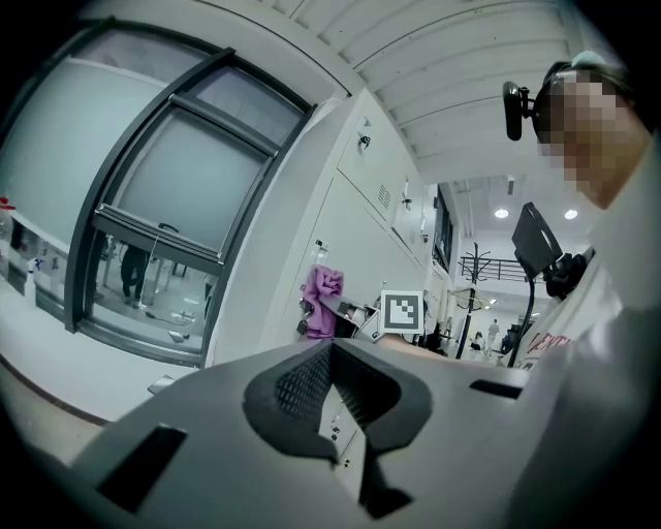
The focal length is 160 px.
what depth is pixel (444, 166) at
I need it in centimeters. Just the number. 134.4
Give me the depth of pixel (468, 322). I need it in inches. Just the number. 48.7
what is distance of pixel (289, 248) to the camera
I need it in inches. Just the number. 11.0
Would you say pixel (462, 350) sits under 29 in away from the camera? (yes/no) No.
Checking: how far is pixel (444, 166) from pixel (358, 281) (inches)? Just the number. 74.0
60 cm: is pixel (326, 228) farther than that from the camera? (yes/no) No.
